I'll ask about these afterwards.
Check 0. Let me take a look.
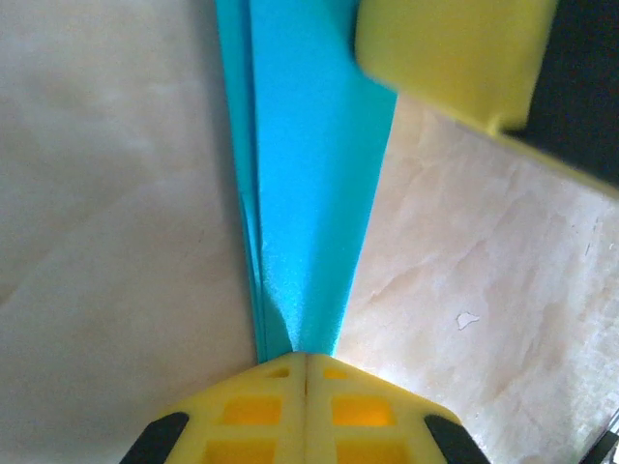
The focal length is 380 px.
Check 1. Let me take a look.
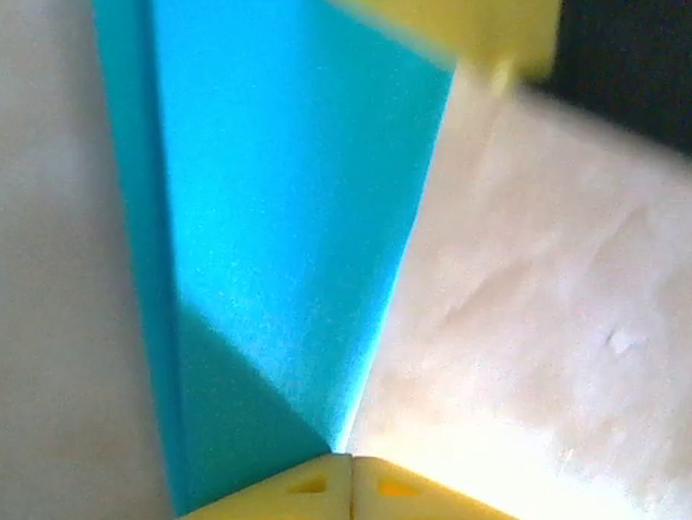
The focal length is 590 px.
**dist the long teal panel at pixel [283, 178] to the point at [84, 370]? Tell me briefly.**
That's roughly 0.034 metres.

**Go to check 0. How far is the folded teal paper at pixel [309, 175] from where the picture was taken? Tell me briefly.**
Approximately 0.079 metres.

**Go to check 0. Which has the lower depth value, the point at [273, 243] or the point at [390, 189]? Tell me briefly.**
The point at [273, 243], by the look of it.

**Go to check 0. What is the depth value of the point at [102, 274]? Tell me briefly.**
0.062 metres, roughly.

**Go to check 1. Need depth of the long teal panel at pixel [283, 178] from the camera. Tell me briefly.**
It's roughly 0.077 metres from the lens.

